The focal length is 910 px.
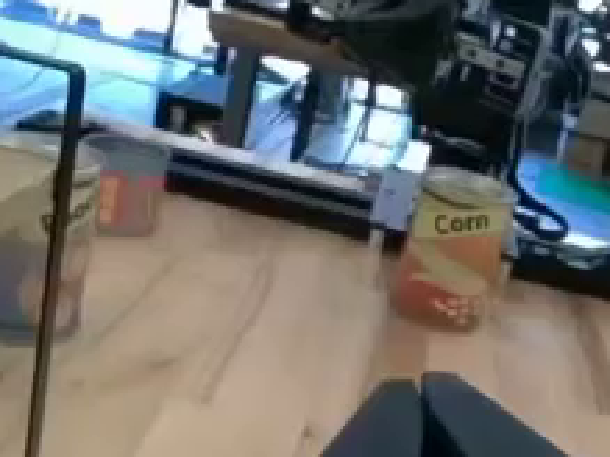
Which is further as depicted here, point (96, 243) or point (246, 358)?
point (96, 243)

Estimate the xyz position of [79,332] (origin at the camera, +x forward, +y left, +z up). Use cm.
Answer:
(50.8, 12.6, -5.9)

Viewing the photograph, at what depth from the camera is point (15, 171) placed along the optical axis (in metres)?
0.293

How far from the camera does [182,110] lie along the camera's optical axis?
2.698 meters

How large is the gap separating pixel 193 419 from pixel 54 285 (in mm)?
154

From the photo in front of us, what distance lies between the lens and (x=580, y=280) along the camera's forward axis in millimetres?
755

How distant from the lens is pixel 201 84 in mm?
2890

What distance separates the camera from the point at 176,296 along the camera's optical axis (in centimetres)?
58.0

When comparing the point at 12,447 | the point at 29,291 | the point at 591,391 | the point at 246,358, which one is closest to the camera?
the point at 12,447

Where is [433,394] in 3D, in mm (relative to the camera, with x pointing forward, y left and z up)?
(98, -14, -18)

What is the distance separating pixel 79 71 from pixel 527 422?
345 millimetres

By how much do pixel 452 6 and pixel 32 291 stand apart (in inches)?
12.01

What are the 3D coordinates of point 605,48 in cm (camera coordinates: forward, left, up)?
(231.6, -77.6, 46.2)

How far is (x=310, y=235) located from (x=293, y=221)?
28 mm

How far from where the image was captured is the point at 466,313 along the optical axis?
2.018 feet

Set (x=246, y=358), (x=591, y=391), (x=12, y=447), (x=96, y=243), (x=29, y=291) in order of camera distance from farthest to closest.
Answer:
(x=96, y=243), (x=591, y=391), (x=246, y=358), (x=29, y=291), (x=12, y=447)

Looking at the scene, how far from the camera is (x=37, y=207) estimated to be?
29.2cm

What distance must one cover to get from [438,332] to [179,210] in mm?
246

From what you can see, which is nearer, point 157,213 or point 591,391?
point 591,391

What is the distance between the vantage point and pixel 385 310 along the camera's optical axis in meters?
0.631

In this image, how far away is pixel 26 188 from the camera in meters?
0.283

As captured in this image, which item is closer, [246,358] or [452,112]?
[246,358]

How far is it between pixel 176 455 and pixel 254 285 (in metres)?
0.220
